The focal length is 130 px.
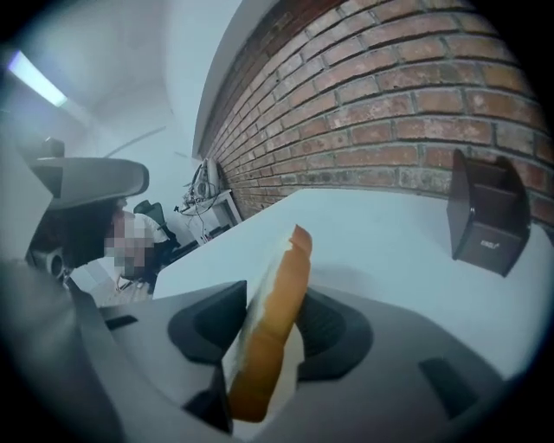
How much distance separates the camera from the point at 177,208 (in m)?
1.166

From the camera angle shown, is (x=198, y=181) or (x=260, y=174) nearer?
(x=260, y=174)

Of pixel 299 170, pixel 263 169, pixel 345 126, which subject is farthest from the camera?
pixel 263 169

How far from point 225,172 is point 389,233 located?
1367 mm

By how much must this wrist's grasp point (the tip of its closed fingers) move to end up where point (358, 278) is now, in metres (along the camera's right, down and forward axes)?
(0.112, 0.018, 0.032)

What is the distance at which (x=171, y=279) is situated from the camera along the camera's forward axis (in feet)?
0.801

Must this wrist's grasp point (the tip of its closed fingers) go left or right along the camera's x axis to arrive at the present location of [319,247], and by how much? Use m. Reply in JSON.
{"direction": "right", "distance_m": 0.084}

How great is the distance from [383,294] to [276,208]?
0.365 metres

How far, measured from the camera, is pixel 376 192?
309mm

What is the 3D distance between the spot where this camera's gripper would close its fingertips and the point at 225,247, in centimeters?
22.8

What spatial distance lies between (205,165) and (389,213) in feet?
4.580

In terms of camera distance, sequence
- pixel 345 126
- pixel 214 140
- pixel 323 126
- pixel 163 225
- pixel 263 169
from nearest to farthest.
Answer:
1. pixel 345 126
2. pixel 323 126
3. pixel 263 169
4. pixel 214 140
5. pixel 163 225

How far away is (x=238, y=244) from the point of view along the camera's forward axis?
0.990ft

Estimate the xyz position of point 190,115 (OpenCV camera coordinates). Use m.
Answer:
(-0.728, -0.915, 0.827)

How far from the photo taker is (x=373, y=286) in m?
0.121

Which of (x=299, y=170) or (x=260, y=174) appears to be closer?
(x=299, y=170)

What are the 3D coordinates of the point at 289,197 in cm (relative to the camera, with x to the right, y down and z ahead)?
(5.8, -8.9, 48.7)

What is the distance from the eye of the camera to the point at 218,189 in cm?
126.0

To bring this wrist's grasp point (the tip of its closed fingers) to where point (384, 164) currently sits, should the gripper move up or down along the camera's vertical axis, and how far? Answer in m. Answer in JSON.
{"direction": "up", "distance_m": 0.199}

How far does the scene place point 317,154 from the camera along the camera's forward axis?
413mm

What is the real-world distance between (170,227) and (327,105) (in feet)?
7.796

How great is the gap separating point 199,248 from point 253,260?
0.204 meters

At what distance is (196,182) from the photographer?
3.620 ft

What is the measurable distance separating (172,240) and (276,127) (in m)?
1.695

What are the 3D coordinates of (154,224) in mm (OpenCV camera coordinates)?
(-1357, 39, 1176)

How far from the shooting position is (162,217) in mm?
1438

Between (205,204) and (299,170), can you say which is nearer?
(299,170)
